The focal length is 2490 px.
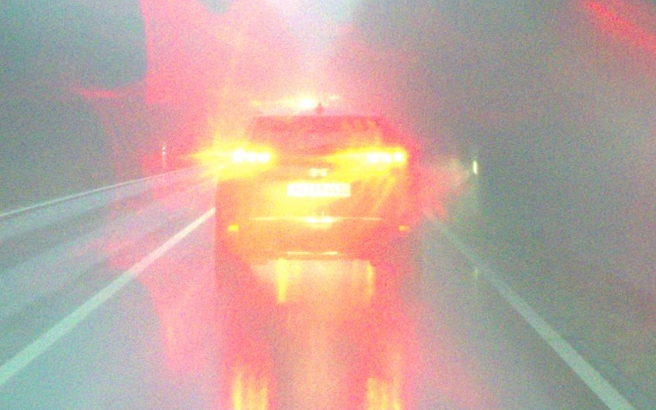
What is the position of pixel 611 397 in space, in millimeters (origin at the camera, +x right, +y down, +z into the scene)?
(1560, 1052, 13762)

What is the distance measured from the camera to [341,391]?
19.9 meters

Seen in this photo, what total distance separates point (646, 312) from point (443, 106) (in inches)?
90.0

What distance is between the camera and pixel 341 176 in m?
19.9

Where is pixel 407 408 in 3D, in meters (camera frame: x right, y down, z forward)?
(0.63, 1.61, 19.94)

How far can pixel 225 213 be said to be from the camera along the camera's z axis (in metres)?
19.9

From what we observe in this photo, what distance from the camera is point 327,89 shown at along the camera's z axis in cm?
1993

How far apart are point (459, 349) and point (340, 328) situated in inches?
37.9

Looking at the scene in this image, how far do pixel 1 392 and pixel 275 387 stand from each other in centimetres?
670

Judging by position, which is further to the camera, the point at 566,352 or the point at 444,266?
the point at 444,266

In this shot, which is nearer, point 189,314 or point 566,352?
point 566,352

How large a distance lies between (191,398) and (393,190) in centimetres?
229

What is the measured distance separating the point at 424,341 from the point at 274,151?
76.0 inches

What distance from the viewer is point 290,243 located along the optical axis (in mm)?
19889

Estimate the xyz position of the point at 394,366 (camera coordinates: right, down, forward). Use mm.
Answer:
(529, 1276, 19909)

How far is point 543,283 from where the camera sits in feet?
64.8

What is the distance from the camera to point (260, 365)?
65.5 ft

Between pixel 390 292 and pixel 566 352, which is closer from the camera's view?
pixel 566 352

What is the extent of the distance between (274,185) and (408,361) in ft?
5.76

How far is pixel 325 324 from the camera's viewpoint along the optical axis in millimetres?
19974

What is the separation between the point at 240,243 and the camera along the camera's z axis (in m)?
19.9
